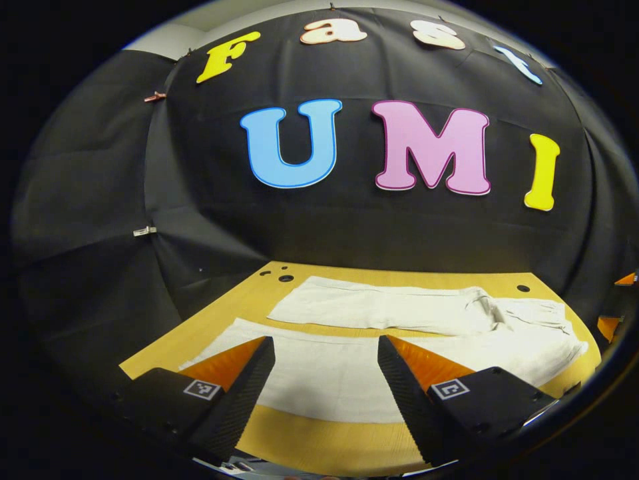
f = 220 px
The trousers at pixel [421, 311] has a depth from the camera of 46.2 cm.
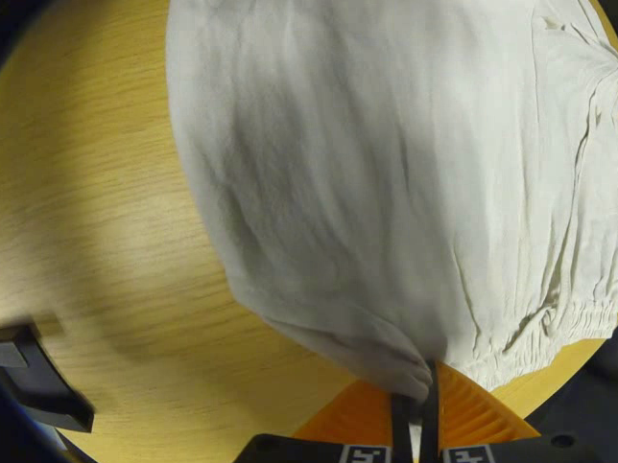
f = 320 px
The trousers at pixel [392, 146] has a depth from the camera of 12.0 cm.
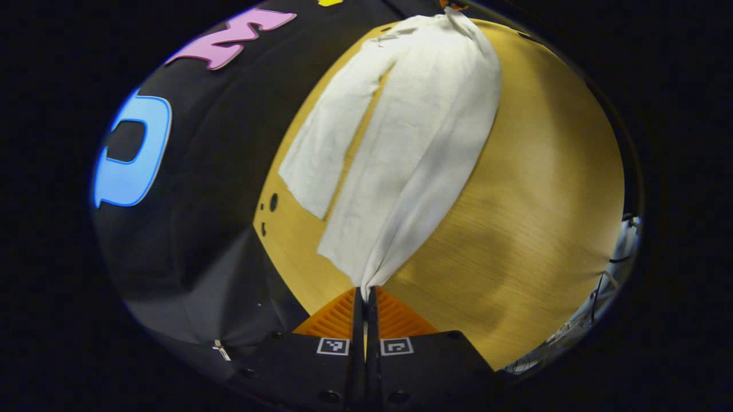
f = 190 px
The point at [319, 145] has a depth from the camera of 35.3 cm.
